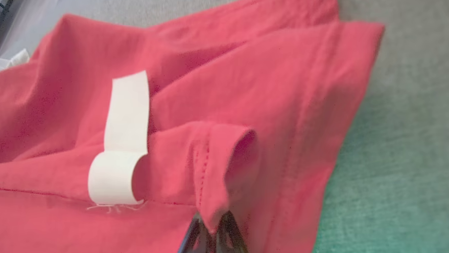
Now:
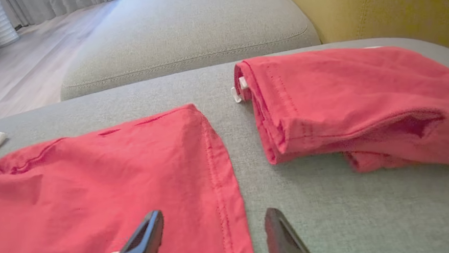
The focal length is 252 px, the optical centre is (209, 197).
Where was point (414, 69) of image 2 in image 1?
out of view
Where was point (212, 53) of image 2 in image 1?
out of view
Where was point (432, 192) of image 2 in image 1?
out of view
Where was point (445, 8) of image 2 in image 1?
out of view
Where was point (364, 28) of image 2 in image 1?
out of view
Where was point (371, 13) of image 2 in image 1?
out of view
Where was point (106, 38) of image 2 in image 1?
out of view
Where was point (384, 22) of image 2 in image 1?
out of view
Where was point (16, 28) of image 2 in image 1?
out of view
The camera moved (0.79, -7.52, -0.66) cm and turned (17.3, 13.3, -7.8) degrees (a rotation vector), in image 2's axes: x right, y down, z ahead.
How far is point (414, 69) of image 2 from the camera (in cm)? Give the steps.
Match in image 1: out of view, so can't triangulate
Estimated depth ≈ 18.6 cm
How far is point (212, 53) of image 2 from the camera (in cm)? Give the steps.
Match in image 1: out of view, so can't triangulate
Estimated depth ≈ 46.1 cm
